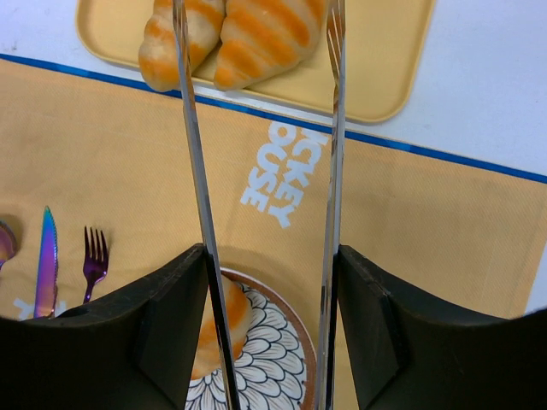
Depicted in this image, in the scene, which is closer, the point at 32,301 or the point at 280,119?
the point at 280,119

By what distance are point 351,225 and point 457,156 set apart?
0.115m

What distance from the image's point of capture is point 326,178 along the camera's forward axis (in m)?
0.311

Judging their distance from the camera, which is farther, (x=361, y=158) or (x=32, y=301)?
(x=32, y=301)

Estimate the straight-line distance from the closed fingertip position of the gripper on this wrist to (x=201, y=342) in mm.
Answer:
151

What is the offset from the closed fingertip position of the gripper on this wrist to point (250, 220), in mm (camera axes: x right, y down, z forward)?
(-18, -5, 166)

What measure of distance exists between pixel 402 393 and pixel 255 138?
0.262 m

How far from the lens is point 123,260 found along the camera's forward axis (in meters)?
0.323

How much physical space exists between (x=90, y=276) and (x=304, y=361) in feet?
0.720

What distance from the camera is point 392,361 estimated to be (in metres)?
0.073

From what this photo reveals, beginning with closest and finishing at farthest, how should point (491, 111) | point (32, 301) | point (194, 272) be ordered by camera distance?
1. point (194, 272)
2. point (491, 111)
3. point (32, 301)

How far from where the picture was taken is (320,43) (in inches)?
11.80

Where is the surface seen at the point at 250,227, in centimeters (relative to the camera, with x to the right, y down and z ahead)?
(-1.8, 2.2, 31.6)

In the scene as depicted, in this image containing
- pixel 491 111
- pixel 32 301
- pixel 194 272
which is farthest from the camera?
pixel 32 301

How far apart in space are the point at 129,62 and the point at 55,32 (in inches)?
3.00

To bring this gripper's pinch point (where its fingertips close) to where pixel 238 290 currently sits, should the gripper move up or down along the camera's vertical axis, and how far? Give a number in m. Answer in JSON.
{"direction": "down", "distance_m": 0.051}

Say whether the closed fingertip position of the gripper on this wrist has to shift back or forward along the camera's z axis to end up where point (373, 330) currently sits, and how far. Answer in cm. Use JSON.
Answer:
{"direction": "back", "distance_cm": 6.1}

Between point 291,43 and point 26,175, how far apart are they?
0.902 feet

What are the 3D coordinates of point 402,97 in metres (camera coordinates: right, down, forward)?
(0.119, -0.095, 0.300)

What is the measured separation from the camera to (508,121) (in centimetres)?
30.3

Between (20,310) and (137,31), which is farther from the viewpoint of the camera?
(20,310)

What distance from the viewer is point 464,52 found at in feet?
0.980

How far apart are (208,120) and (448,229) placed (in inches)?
9.60

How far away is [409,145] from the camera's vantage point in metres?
0.307

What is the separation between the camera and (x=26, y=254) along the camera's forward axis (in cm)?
32.6

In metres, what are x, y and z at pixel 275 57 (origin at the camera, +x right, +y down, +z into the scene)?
(0.004, -0.117, 0.269)

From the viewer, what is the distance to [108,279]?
0.325 meters
